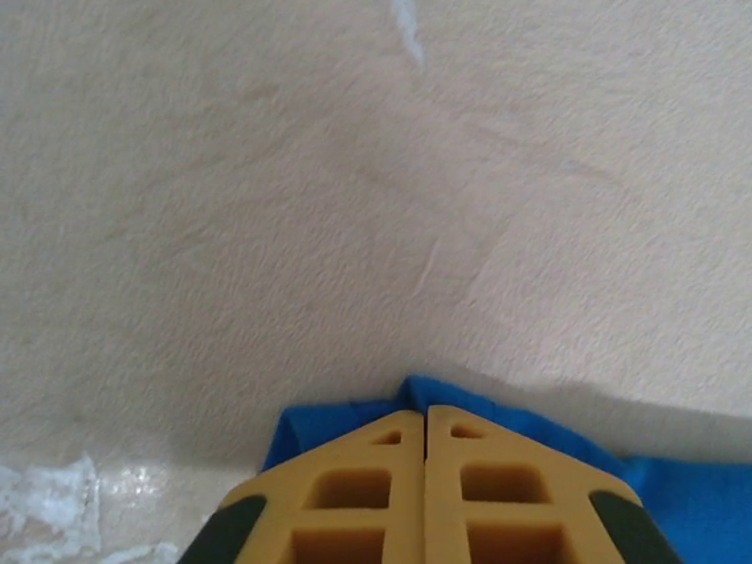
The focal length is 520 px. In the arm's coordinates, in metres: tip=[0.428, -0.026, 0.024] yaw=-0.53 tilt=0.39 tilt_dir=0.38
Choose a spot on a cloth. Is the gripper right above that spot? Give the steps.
Cloth: pixel (722, 514)
Where the gripper would land: (416, 417)
Gap right in the image ≈ 0.066 m
Gap up in the image ≈ -0.026 m
Image right, in the arm's axes = (cos(yaw), sin(yaw)) = (cos(-0.53), sin(-0.53)) = (0.863, -0.506)
Image up, in the arm's axes = (-sin(yaw), cos(yaw)) = (0.506, 0.863)
Move = gap right * image right + gap up * image up = 0.066 * (0.863, -0.506) + (-0.026) * (0.506, 0.863) = (0.044, -0.056) m
Goal = tip + move = (0.428, -0.026) + (0.044, -0.056) = (0.472, -0.082) m
Length of the move = sqrt(0.044^2 + (-0.056)^2) = 0.071 m
Lined up (within 0.02 m)? 0.071 >= 0.02, so no
